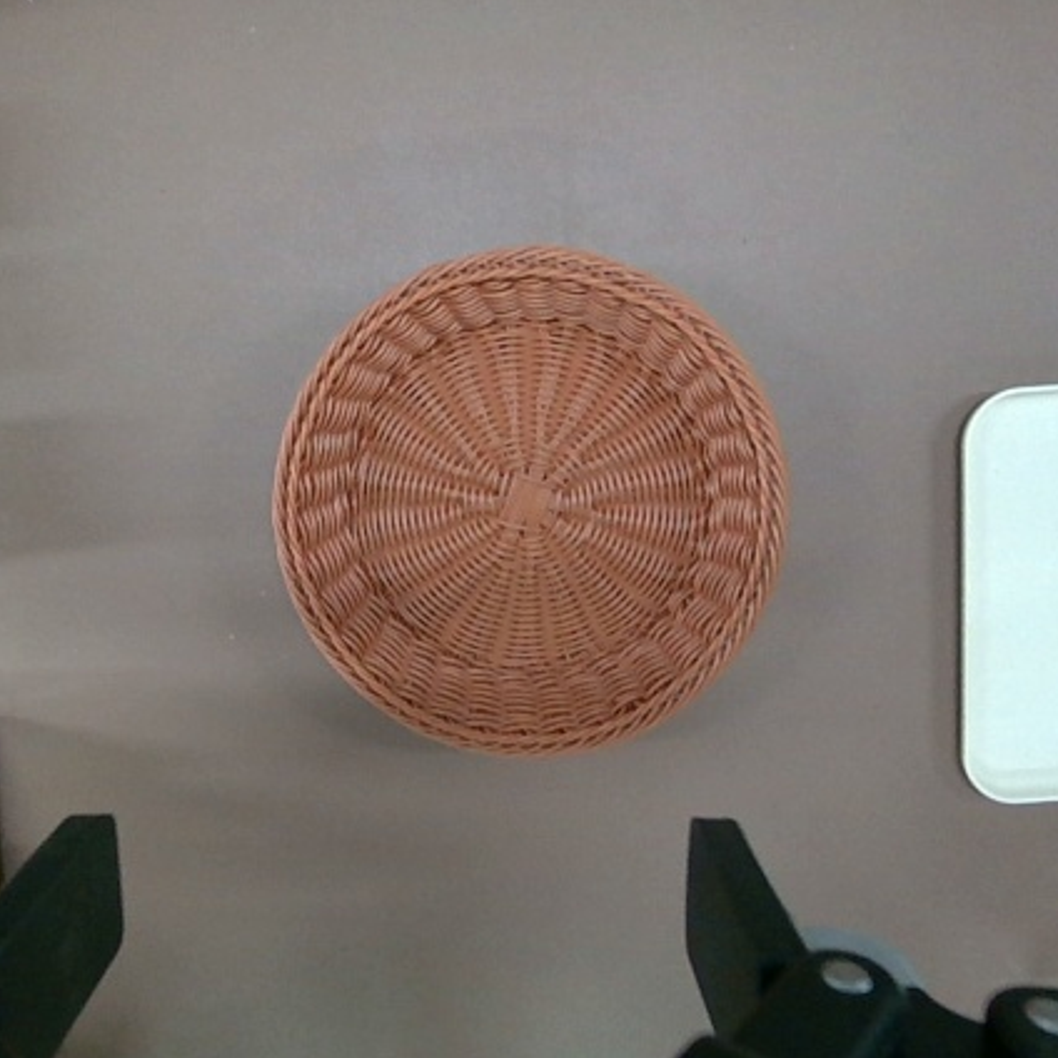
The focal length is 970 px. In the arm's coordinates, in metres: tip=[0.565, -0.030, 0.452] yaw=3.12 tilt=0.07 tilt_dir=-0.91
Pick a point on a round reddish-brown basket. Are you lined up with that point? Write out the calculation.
Round reddish-brown basket: at (530, 510)
Spot straight below the gripper: (490, 526)
Error right in the picture ~ 0.025 m
Error up in the picture ~ 0.010 m
Picture right, in the arm's axes = (cos(yaw), sin(yaw)) = (cos(3.12), sin(3.12)) = (-1.000, 0.022)
Picture up, in the arm's axes = (-sin(yaw), cos(yaw)) = (-0.022, -1.000)
Move = error right * picture right + error up * picture up = 0.025 * (-1.000, 0.022) + 0.010 * (-0.022, -1.000) = (-0.025, -0.009) m
Target = tip + move = (0.565, -0.030) + (-0.025, -0.009) = (0.540, -0.039) m
Length of the move = sqrt((-0.025)**2 + (-0.009)**2) = 0.027 m
Lined up (within 0.02 m)? 0.027 >= 0.02, so no
